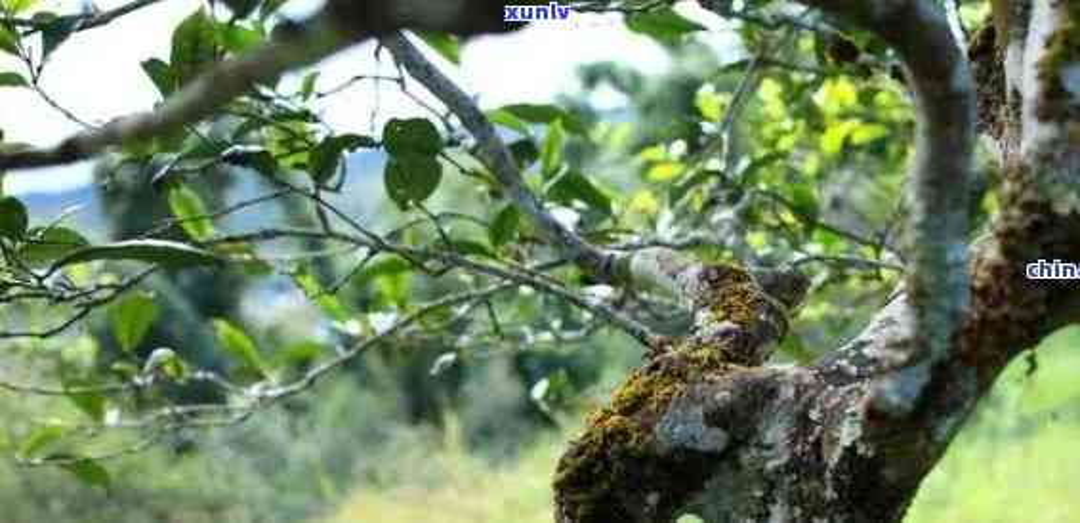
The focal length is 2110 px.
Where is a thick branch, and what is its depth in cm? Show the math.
Pixel: (500, 159)
Edge pixels: (392, 35), (605, 279)
Span in pixels = sqrt((605 - 392)^2 + (279 - 35)^2) = 324 px
True span ≈ 19.4 cm
Distance from the camera = focal length * true span / span in pixels = 2110 * 19.4 / 324 = 126.3 cm
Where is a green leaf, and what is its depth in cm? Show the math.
Pixel: (142, 254)
Edge pixels: (54, 264), (220, 258)
Span in pixels = sqrt((220 - 54)^2 + (264 - 258)^2) = 166 px
True span ≈ 8.7 cm
Distance from the camera = focal length * true span / span in pixels = 2110 * 8.7 / 166 = 110.6 cm
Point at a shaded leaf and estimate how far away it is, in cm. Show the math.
Pixel: (544, 115)
Edge pixels: (500, 107), (584, 126)
Span in pixels = sqrt((584 - 500)^2 + (126 - 107)^2) = 86 px
True span ≈ 5.8 cm
Distance from the camera = focal length * true span / span in pixels = 2110 * 5.8 / 86 = 142.3 cm
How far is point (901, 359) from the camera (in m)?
0.919
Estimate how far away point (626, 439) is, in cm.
106.2
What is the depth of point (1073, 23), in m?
0.942
